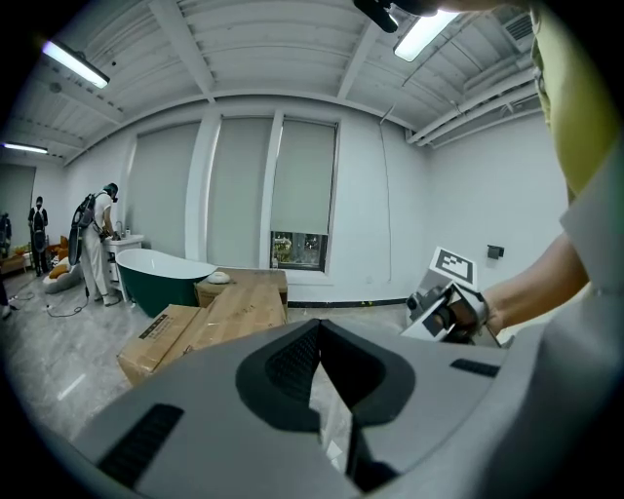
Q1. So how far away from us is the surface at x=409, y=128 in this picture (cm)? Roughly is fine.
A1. 155 centimeters from the camera.

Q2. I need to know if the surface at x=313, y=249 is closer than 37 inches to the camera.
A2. no

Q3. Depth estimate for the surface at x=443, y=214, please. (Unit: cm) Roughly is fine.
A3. It's roughly 171 centimeters from the lens.

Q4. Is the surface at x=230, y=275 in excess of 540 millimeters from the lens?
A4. yes

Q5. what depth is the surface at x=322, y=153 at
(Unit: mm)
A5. Its depth is about 1717 millimeters.

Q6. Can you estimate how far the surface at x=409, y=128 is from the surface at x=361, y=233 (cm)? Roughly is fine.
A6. Roughly 175 centimeters in a straight line.

